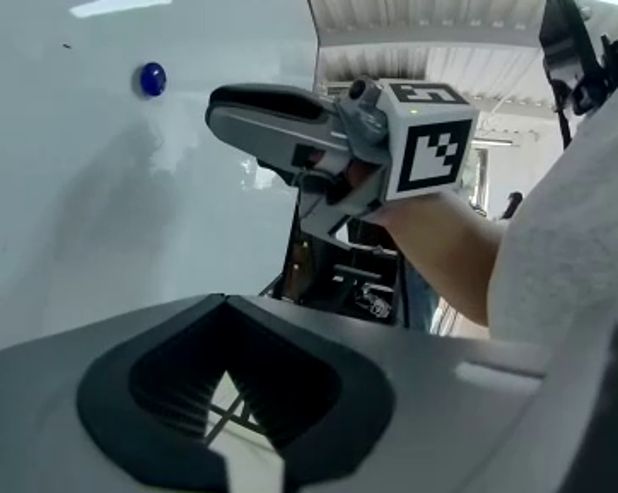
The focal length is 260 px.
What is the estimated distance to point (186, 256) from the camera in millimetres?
305

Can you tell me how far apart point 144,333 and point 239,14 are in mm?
400

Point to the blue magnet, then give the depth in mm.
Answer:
(152,79), 152 mm

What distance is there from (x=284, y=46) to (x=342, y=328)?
23.16 inches

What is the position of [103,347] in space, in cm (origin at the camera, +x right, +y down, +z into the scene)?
(-5.5, 3.4, 6.0)

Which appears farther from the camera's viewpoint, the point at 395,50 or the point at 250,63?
the point at 395,50

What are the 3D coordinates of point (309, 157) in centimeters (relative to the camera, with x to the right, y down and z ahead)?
(0.3, -6.0, 17.3)

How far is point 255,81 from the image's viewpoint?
14.16 inches

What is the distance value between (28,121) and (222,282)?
0.389m

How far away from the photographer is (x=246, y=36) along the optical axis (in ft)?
0.965

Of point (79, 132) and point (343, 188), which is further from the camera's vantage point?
point (343, 188)

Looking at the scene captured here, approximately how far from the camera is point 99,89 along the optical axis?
114 mm

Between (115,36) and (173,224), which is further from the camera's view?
(173,224)

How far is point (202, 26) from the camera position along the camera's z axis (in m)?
0.194

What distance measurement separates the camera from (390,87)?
0.174 meters

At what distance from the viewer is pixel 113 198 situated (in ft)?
0.539

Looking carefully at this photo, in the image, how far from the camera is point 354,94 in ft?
0.607

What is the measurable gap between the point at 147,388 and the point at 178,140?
232mm
